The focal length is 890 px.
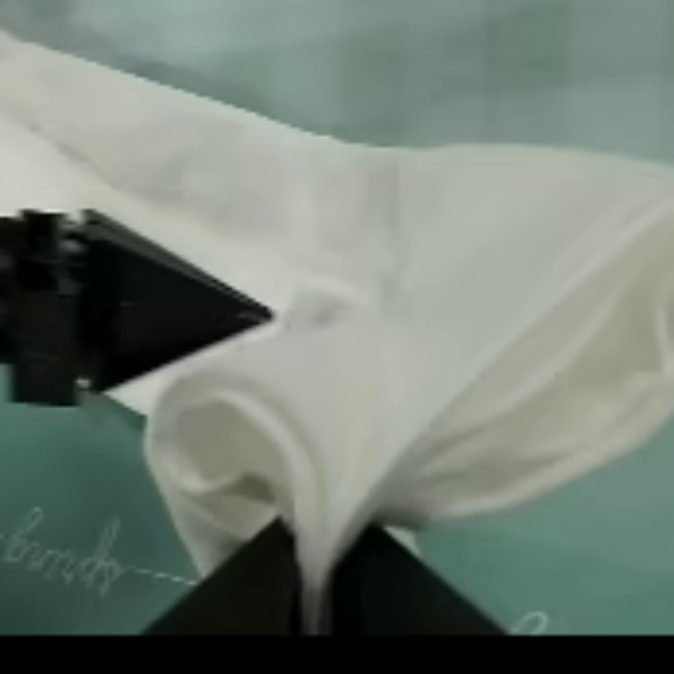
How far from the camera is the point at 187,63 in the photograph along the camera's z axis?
1.703 feet

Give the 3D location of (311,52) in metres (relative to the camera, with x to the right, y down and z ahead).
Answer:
(-0.014, -0.152, 0.477)

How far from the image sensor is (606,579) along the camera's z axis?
37.8 centimetres

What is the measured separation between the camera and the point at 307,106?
1.560ft

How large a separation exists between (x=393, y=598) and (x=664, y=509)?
26.5cm

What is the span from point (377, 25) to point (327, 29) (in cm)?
3.0

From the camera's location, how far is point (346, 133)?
46.2 centimetres

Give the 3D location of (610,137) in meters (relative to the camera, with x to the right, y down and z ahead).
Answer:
(0.120, -0.088, 0.397)

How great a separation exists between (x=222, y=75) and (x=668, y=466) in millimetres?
316

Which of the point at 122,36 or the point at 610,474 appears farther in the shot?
the point at 122,36

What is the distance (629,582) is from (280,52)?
32.1 centimetres

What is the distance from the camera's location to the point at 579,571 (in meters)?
0.384

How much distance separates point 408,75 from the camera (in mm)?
448

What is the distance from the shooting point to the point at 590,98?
15.85 inches

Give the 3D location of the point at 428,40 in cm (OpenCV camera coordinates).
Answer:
(4.5, -14.6, 44.4)

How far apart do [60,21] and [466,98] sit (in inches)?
11.63

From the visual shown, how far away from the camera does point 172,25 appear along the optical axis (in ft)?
1.723

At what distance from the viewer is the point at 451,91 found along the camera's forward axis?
436 mm

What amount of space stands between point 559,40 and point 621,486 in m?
0.202

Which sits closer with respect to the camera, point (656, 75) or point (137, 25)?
point (656, 75)
